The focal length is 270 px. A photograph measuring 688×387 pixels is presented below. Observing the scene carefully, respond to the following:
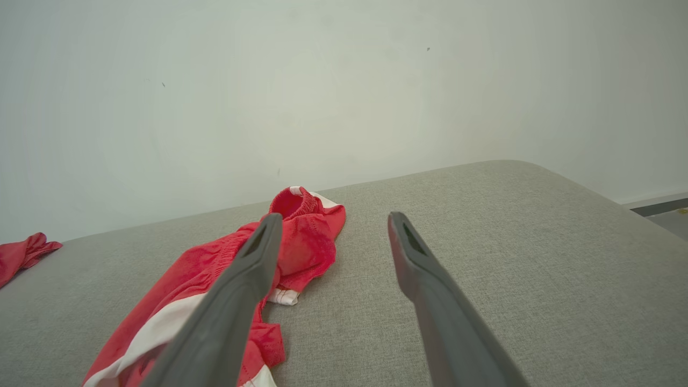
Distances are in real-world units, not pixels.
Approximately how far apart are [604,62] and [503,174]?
43.1cm

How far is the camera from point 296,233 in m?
0.241

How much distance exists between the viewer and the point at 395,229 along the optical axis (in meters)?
0.098

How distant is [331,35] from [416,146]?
30.2 centimetres

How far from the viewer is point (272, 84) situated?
565mm

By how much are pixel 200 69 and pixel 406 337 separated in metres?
0.617

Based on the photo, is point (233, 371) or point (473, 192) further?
point (473, 192)

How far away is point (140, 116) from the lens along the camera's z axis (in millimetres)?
588

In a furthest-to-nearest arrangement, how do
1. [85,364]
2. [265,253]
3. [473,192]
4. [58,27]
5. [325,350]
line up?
1. [58,27]
2. [473,192]
3. [85,364]
4. [325,350]
5. [265,253]

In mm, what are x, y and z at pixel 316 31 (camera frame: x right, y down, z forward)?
(-53, -324, 525)

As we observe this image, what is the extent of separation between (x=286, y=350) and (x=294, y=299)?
4.3cm

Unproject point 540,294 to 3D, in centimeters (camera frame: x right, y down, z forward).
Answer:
(16.0, 8.2, 21.0)

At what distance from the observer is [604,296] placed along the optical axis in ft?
0.650

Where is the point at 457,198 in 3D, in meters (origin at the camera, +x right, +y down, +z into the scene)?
(0.158, 0.008, 0.364)

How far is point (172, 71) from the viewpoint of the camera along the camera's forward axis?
0.550 metres

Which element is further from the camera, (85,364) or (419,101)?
(419,101)

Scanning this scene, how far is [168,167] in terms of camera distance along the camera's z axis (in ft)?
2.103

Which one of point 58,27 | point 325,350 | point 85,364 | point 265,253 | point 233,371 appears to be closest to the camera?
point 233,371

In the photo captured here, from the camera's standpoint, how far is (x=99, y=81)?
0.555m

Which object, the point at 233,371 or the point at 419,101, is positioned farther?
the point at 419,101

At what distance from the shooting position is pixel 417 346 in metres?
0.195

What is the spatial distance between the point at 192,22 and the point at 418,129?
0.522 metres

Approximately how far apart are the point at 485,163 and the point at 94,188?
0.917 meters
